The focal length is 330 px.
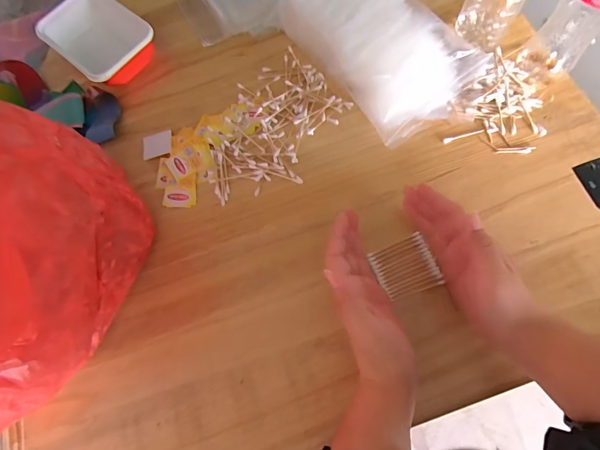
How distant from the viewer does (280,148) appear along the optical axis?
1.389 feet

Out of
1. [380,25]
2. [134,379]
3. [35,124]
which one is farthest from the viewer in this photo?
[380,25]

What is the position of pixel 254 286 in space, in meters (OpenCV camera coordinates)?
(-0.054, 0.071, 0.381)

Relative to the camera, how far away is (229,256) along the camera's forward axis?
395 millimetres

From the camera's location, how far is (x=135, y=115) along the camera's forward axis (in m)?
0.47

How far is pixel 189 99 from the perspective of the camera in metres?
0.48

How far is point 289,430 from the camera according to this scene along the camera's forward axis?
33.6cm

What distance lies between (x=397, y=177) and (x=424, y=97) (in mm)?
108

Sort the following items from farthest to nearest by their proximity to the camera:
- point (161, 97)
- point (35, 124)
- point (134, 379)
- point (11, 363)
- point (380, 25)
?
point (161, 97), point (380, 25), point (134, 379), point (35, 124), point (11, 363)

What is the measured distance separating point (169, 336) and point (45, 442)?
18.1 centimetres

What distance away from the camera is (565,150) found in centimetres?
40.5

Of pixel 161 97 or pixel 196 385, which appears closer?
pixel 196 385

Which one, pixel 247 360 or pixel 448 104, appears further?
pixel 448 104

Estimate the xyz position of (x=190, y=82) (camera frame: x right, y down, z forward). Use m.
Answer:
(-0.164, -0.212, 0.486)

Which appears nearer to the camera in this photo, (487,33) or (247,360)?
(247,360)

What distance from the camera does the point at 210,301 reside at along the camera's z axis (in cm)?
38.4

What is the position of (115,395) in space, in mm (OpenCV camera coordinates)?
(-210, 193, 367)

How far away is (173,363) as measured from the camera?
0.37 metres

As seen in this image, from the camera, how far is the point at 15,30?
54.5 cm

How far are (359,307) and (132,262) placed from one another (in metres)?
0.27

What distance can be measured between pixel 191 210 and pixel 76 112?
0.23 m

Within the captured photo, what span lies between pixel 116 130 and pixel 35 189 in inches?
7.14

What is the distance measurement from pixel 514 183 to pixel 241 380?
39.1cm
